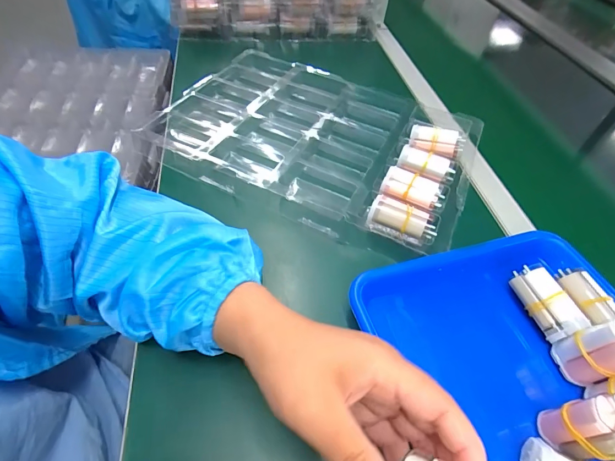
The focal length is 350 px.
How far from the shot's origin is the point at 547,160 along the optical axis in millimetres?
1895

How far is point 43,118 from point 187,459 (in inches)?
23.76

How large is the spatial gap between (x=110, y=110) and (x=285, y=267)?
0.554 m

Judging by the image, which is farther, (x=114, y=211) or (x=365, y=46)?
(x=365, y=46)

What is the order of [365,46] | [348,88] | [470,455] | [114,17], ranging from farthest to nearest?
[114,17] → [365,46] → [348,88] → [470,455]

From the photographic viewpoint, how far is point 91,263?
0.873ft

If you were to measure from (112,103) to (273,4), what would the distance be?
37.0 centimetres

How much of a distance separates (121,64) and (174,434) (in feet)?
2.326

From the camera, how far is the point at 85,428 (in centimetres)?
31.7

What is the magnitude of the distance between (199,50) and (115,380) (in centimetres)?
60.2

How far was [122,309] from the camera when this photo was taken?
260mm

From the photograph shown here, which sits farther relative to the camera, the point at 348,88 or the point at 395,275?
the point at 348,88

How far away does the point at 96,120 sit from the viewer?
610 millimetres

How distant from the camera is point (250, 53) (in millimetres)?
620

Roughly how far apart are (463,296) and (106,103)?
2.345ft

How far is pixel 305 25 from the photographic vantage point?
2.364ft

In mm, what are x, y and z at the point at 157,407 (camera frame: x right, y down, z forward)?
(-128, 152, 296)

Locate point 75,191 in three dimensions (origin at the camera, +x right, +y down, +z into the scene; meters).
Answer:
(-0.178, -0.030, 0.265)

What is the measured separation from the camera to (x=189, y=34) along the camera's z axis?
0.689 m

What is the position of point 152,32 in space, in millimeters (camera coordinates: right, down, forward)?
(-562, -718, 1256)

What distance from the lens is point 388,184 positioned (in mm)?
413

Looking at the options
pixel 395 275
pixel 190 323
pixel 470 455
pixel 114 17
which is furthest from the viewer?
pixel 114 17
